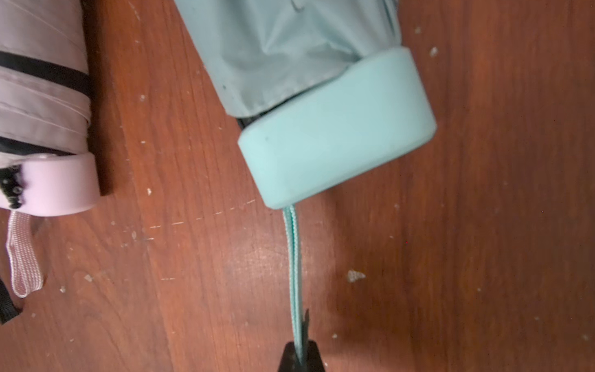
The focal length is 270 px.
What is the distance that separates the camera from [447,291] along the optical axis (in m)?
0.09

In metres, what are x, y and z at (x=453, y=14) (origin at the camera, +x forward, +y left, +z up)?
(0.083, -0.047, 0.047)

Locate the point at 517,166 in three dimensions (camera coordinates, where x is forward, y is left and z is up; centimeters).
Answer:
(8.3, -6.8, 0.6)

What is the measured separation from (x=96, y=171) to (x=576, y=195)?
0.18 m

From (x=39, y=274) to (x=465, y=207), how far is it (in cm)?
21.9

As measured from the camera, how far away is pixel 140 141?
0.13 metres

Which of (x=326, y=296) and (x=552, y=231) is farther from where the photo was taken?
(x=326, y=296)

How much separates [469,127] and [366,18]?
47 mm

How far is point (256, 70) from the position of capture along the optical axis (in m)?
0.07

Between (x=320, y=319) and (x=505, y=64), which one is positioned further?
(x=320, y=319)

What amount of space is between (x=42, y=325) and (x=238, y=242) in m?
0.16

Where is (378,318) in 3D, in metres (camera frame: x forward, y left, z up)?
(0.103, -0.032, -0.048)

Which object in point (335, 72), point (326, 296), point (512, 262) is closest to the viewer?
point (335, 72)

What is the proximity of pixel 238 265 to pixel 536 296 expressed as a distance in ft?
0.36

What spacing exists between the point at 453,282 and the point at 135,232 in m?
0.14

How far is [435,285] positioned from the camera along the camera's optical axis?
9.5 centimetres

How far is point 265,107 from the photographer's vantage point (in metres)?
0.07

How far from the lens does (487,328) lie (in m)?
0.09

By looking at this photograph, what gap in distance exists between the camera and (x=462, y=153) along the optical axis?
87 millimetres

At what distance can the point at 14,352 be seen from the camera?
0.616 ft

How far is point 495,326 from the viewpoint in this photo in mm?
90

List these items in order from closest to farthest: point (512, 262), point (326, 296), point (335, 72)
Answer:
point (335, 72)
point (512, 262)
point (326, 296)

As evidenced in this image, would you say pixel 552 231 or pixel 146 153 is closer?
pixel 552 231
